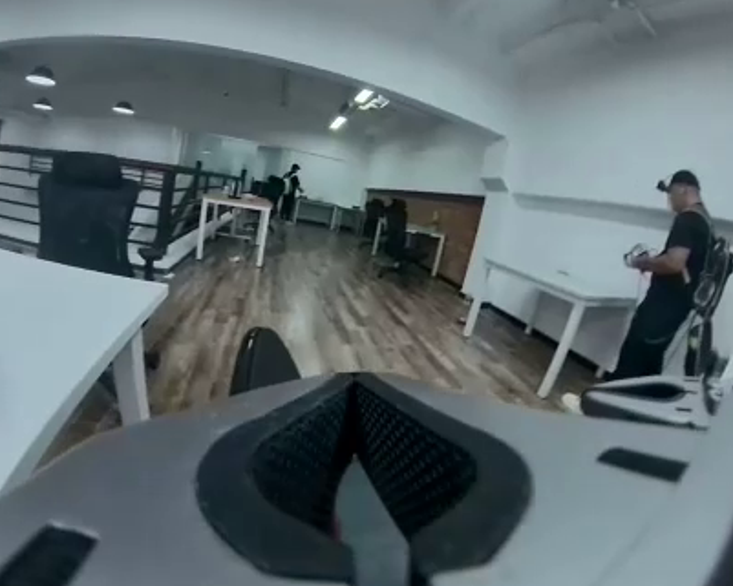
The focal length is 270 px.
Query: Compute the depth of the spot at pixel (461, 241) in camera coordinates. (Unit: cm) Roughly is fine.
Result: Roughly 400 centimeters
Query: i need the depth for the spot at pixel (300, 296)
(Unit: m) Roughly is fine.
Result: Roughly 2.68 meters
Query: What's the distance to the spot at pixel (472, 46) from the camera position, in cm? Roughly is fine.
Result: Roughly 233 centimeters
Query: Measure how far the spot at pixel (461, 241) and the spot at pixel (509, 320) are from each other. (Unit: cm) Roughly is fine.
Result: Roughly 140 centimeters
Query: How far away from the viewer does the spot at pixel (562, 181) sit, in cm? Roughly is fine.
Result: Roughly 238 centimeters
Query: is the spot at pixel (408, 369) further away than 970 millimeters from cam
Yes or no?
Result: Yes
